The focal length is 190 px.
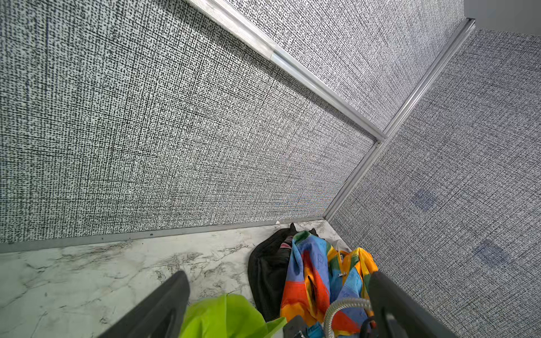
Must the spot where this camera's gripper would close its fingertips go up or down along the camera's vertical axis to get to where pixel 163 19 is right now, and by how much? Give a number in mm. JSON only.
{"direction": "up", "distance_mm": 280}

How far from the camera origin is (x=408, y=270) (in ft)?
2.526

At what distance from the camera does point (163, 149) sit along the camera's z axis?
41.6 cm

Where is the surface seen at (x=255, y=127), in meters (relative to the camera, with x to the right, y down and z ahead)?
(-0.057, -0.114, 0.509)

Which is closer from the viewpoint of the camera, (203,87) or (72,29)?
(72,29)

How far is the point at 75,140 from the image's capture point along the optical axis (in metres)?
0.328

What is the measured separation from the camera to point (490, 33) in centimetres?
67.5

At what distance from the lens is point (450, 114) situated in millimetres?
729

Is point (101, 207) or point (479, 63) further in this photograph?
point (479, 63)

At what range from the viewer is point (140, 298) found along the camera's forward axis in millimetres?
346

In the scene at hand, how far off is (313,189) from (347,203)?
0.251m

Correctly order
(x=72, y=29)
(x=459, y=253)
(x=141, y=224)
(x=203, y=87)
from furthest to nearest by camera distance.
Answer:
(x=459, y=253), (x=141, y=224), (x=203, y=87), (x=72, y=29)

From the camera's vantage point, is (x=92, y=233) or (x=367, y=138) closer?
(x=92, y=233)

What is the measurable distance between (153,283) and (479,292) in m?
0.971

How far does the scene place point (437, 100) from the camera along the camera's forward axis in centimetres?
76.1

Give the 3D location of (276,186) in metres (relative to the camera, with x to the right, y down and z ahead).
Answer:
(-0.002, 0.049, 0.694)

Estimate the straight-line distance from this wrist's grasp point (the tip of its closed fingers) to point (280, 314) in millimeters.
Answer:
419

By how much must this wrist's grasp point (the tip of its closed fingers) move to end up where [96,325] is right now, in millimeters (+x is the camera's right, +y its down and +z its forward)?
(-281, 172, 199)

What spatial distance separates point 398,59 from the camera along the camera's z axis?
2.102 ft

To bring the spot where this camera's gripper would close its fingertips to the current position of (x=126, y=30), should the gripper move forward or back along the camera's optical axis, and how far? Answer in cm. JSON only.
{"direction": "forward", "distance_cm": 19.3}

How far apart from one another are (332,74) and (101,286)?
0.676 m

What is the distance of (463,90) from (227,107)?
34.33 inches

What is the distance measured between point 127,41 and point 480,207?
1.044 meters

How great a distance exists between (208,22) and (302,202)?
0.683 meters

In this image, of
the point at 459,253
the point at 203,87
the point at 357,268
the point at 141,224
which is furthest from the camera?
the point at 459,253

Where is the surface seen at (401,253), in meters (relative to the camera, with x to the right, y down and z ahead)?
(0.521, 0.317, 0.791)

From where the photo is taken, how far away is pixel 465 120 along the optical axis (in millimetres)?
697
